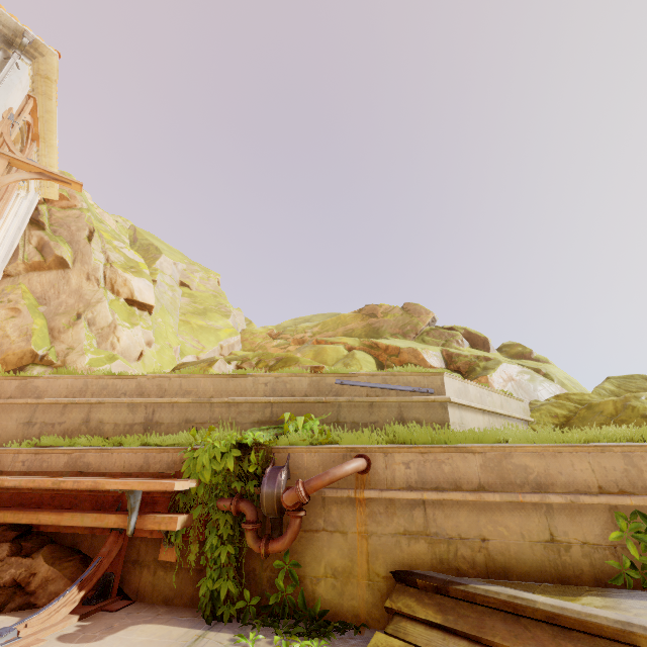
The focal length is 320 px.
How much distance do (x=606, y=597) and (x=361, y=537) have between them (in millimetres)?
2432

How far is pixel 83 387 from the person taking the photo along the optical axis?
7082 mm

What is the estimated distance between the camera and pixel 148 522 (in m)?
4.24

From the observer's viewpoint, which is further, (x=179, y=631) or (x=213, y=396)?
(x=213, y=396)

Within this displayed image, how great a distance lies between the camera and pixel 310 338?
62.8 ft

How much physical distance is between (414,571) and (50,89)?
1446 centimetres

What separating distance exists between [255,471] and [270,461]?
25 centimetres

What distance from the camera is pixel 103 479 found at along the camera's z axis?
169 inches

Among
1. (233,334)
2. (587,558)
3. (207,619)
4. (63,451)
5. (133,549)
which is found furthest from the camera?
(233,334)

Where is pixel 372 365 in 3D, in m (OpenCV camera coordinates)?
(2.14, 1.83, 14.09)

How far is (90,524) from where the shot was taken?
4414mm

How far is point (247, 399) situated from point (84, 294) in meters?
8.67

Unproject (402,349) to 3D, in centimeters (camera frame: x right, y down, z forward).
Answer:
(357, 116, 1457)

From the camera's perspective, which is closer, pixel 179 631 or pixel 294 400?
pixel 179 631

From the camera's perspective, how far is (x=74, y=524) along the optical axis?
447cm

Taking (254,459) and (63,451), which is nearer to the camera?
(254,459)

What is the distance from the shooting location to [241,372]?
7254 mm

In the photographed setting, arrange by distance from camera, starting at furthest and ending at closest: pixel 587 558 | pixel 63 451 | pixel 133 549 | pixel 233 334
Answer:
pixel 233 334 > pixel 63 451 > pixel 133 549 > pixel 587 558

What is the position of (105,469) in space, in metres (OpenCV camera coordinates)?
(-3.53, 2.36, 5.23)

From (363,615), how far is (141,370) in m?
10.8

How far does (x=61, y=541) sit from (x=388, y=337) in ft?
50.2

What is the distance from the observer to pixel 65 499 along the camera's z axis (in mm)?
5137

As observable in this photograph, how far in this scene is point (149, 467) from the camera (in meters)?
5.07
